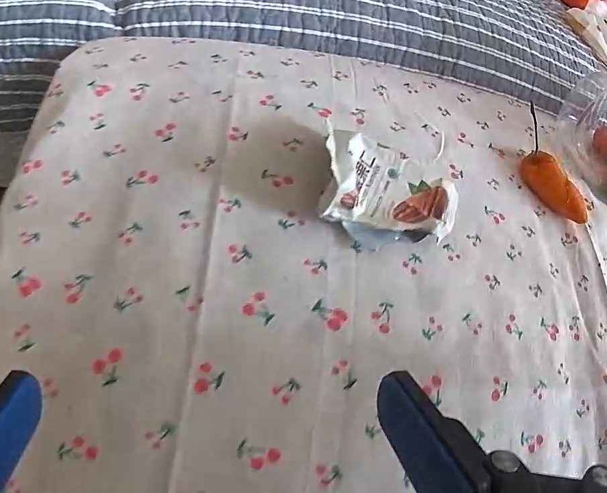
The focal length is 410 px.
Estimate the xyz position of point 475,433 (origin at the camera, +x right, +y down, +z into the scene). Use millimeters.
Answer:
(94, 93, 185)

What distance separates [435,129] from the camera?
0.983ft

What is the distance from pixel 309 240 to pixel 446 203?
3.57 inches

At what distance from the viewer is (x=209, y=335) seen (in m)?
0.181

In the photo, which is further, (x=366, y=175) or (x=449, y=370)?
(x=366, y=175)

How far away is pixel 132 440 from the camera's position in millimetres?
148

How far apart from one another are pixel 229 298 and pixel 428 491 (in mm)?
136

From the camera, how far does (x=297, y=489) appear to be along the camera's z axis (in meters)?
0.154

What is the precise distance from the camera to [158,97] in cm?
25.7

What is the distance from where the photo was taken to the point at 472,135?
31.1cm

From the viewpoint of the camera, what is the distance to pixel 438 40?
13.47 inches

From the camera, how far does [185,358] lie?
17.2cm

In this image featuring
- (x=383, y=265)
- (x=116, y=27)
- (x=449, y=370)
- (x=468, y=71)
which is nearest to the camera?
(x=449, y=370)

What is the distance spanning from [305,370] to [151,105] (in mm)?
197

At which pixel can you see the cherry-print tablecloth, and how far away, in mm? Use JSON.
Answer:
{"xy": [226, 342], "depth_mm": 181}

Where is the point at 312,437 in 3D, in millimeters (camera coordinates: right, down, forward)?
(7, 83, 168)

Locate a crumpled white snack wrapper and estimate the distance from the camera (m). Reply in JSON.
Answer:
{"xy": [387, 192], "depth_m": 0.245}

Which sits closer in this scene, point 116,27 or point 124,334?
point 124,334

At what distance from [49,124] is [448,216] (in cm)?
26.1
